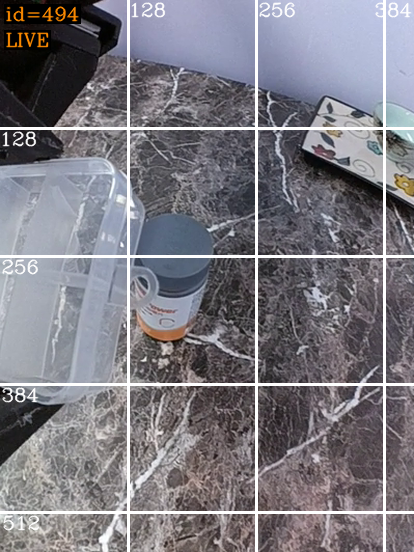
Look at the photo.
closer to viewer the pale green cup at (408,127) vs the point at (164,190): the point at (164,190)
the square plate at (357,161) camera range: 475 millimetres
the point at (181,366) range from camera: 294 millimetres
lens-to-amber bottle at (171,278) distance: 213 millimetres
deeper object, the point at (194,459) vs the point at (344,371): the point at (344,371)
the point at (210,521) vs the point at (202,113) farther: the point at (202,113)
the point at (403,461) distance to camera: 268 millimetres
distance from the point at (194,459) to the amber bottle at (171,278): 148 millimetres
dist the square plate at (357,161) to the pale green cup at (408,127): 127 millimetres
